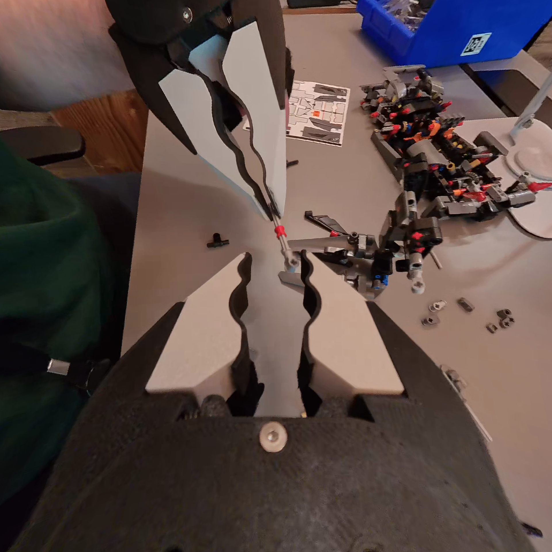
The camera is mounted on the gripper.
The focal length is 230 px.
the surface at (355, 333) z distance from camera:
8.0 centimetres
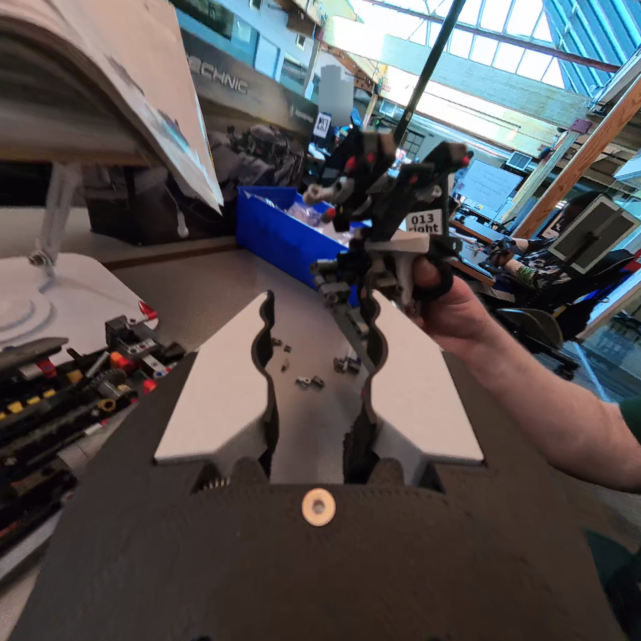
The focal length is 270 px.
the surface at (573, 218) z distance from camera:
147.7 centimetres
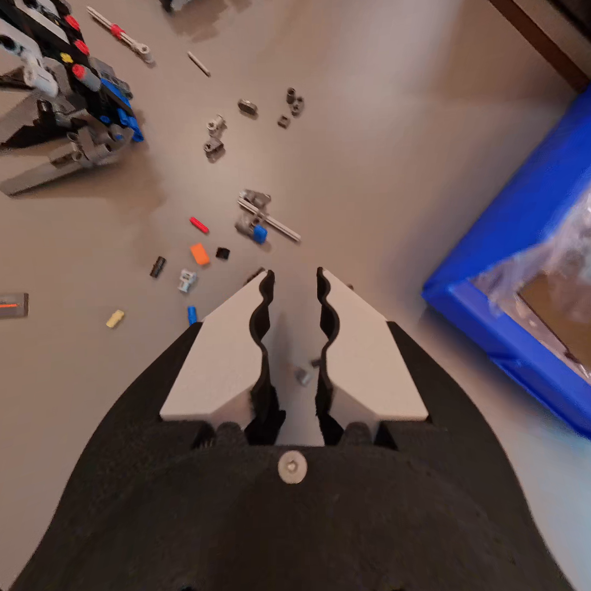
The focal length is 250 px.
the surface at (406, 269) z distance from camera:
19.8 centimetres
